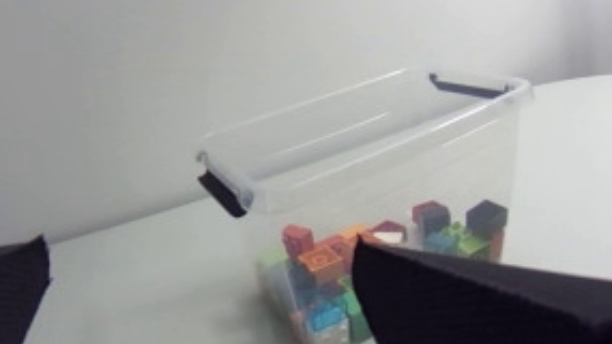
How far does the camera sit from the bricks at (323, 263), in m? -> 0.358m
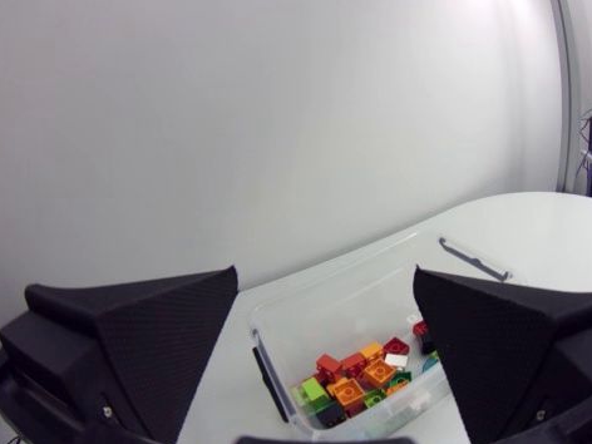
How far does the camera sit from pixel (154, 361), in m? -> 0.058m
